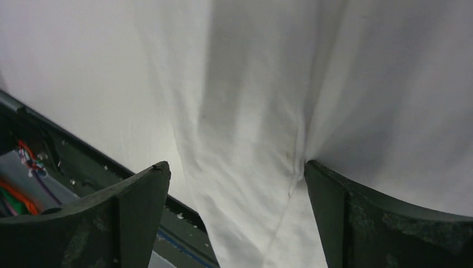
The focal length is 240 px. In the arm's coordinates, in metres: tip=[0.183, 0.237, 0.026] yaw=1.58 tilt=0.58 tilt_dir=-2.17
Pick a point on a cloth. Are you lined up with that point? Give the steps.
Cloth: pixel (257, 129)
Where the gripper would land: (252, 148)
Offset right in the picture: about 0.003 m
Offset up in the picture: about 0.016 m
Picture right, in the arm's axes = (cos(yaw), sin(yaw)) = (cos(1.58), sin(1.58)) = (-0.009, 1.000)
Picture up, in the arm's axes = (-sin(yaw), cos(yaw)) = (-1.000, -0.009)
Move = offset right * picture right + offset up * picture up = 0.003 * (-0.009, 1.000) + 0.016 * (-1.000, -0.009) = (-0.016, 0.003) m
Target = tip + move = (0.183, 0.237) + (-0.016, 0.003) = (0.167, 0.240) m
Distance to move = sqrt((-0.016)^2 + 0.003^2) = 0.016 m
Lined up (within 0.02 m)? 0.016 < 0.02, so yes
